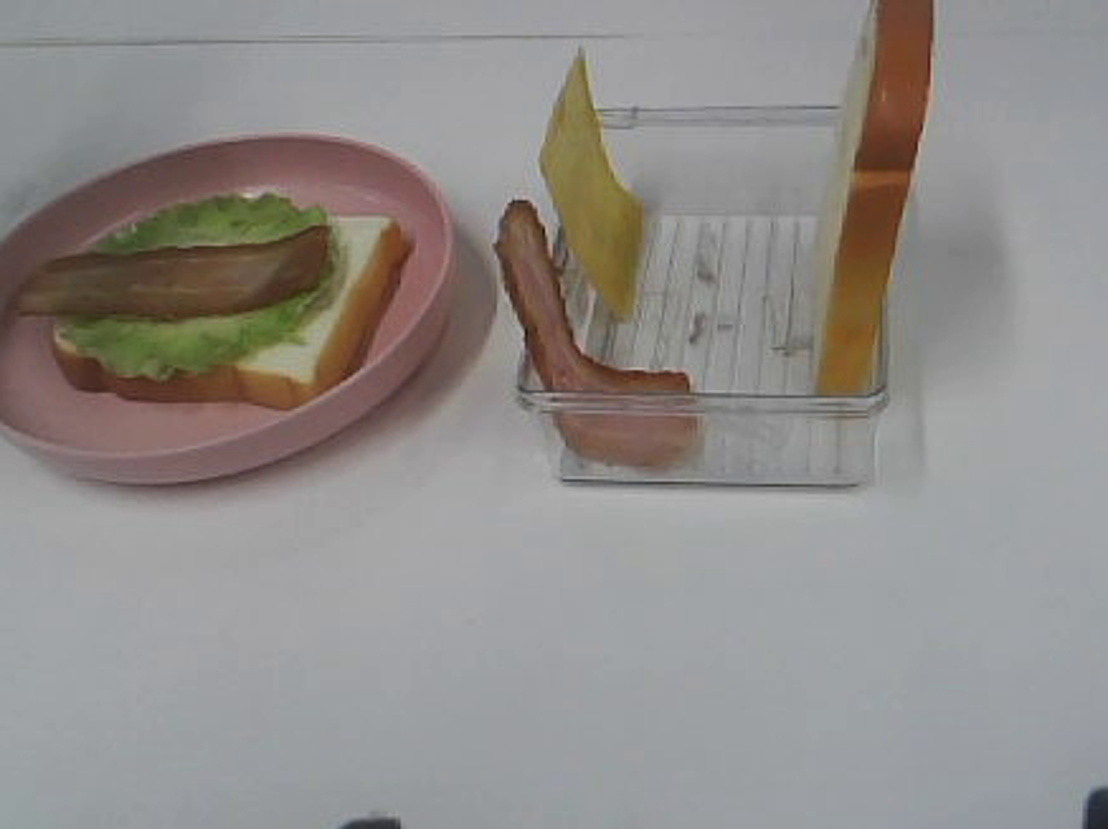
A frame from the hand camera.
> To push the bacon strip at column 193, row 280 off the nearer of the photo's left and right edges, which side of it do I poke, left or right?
Right.
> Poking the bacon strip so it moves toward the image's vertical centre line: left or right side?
Left.
